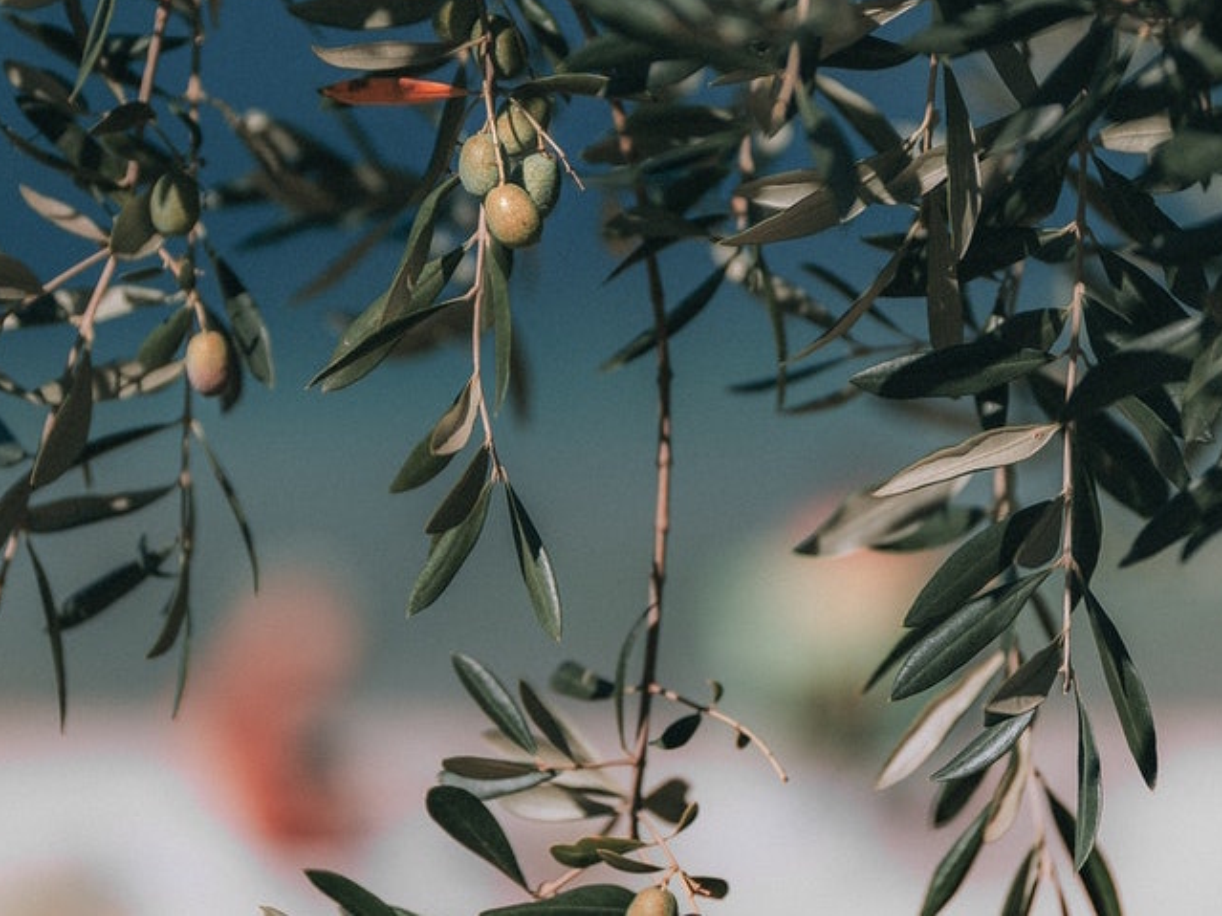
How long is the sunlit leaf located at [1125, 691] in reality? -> Approximately 0.057 meters.
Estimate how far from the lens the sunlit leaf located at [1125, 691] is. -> About 0.700 meters from the camera.
